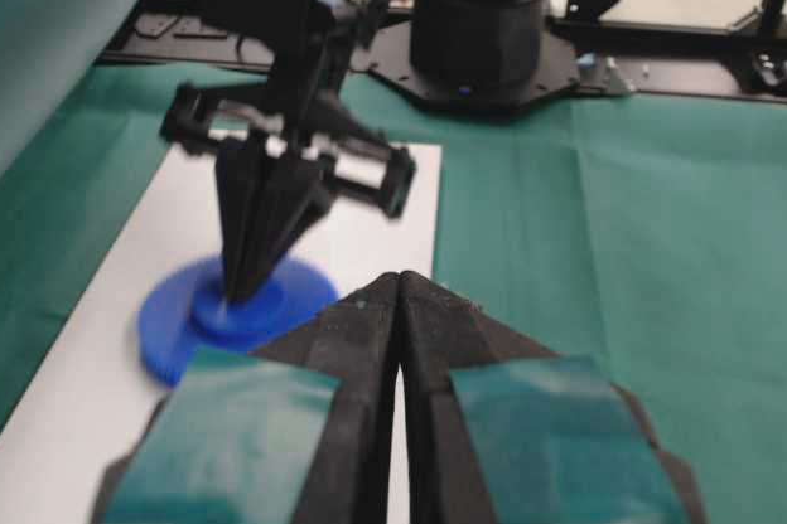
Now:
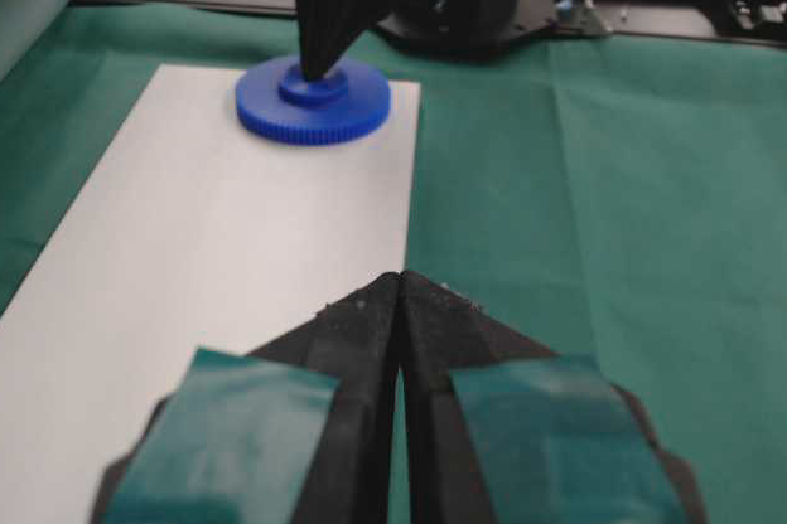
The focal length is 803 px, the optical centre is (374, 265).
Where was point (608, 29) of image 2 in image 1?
[630, 88]
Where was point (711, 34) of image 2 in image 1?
[735, 92]
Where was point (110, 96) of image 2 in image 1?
[133, 160]
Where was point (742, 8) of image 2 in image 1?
[766, 62]
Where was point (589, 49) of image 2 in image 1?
[611, 109]
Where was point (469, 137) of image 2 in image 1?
[491, 203]
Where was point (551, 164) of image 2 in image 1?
[574, 231]
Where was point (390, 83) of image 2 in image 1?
[411, 146]
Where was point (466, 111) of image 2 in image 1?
[487, 175]
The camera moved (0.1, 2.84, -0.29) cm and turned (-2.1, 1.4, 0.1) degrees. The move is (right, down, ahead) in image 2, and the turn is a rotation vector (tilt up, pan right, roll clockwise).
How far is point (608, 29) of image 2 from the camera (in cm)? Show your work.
Match in image 1: (630, 88)
Lens distortion: small
Without the rotation = (630, 88) rotated by (2.1, -1.4, -0.1) degrees = (610, 58)
Shift in y = 58 − 29 = 29 px
Pixels from centre = 58 − 265 = -207 px
Depth = (focal length × move down − pixels from centre × move ahead) ÷ shift = (803 × 2.84 − (-207) × (-0.29)) ÷ 29 = (2280.52 − 60.03) ÷ 29 = 2220.49 ÷ 29 = 76.6 cm
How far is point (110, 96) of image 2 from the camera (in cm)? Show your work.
Match in image 1: (133, 160)
Lens distortion: small
Without the rotation = (133, 160) rotated by (2.1, -1.4, -0.1) degrees = (110, 129)
Shift in y = 129 − 96 = 33 px
Pixels from centre = 129 − 265 = -136 px
Depth = (focal length × move down − pixels from centre × move ahead) ÷ shift = (803 × 2.84 − (-136) × (-0.29)) ÷ 33 = (2280.52 − 39.44) ÷ 33 = 2241.08 ÷ 33 = 67.9 cm
